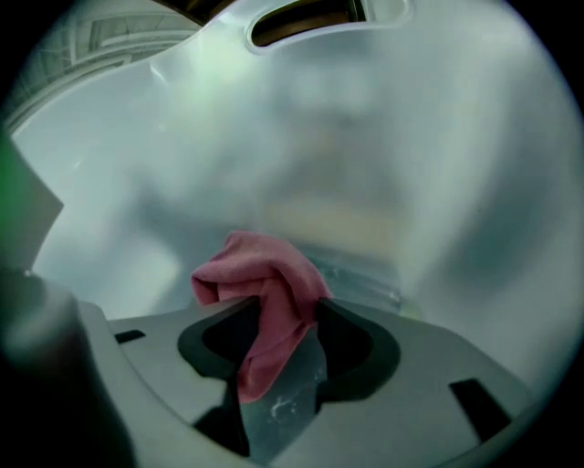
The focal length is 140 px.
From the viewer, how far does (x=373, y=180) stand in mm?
177

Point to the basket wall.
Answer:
[274,118]

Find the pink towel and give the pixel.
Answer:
(265,283)
